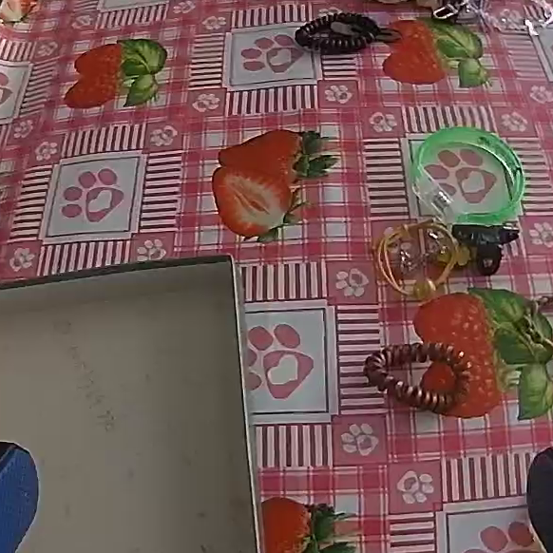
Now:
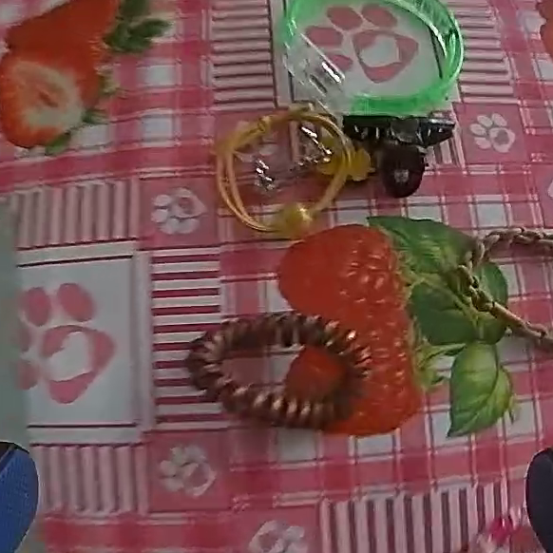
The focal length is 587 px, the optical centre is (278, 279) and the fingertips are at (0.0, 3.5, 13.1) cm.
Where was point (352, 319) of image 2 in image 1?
[460, 348]
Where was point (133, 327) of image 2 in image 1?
[326, 351]
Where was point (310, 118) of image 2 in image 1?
[432, 226]
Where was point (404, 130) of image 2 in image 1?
[489, 234]
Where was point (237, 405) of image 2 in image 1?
[397, 392]
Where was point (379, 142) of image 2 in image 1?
[474, 242]
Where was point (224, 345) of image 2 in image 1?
[387, 362]
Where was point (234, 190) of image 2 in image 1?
[389, 271]
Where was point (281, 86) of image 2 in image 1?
[412, 205]
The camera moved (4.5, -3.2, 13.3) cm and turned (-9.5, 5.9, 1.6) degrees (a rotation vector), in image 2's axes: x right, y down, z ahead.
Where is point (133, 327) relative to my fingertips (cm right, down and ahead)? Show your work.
Match in image 1: (326, 351)
Lens distortion: small
Corrected for the turn = (326, 351) rotated by (9.5, -5.9, -1.6) degrees = (266, 253)
Parallax in x = 266 - 133 = 133 px
Pixels from centre = 266 - 278 = -12 px
Depth = (focal length · move right - pixels from centre · move ahead) / parallax = (587 · 4.5 - (-12) · 13.3) / 133 = (2641.5 - (-159.6)) / 133 = 2801.1 / 133 = 21.1 cm
Right of the camera ≈ -5.4 cm
Down from the camera ≈ 1.8 cm
From the fingertips = (right, down, depth) - fingertips = (-5.4, 1.8, 21.1) - (0.0, 3.5, 13.1) = (-5.4, -1.7, 8.0) cm
Between the fingers? no
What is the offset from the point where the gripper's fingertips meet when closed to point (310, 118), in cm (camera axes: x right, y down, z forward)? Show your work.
Match in image 1: (432, 226)
Lens distortion: too large to triangulate
Estimated depth ≈ 21.6 cm
Right of the camera ≈ 1.2 cm
Down from the camera ≈ -6.1 cm
From the fingertips = (right, down, depth) - fingertips = (1.2, -6.1, 21.6) - (0.0, 3.5, 13.1) = (1.2, -9.6, 8.5) cm
Between the fingers? no
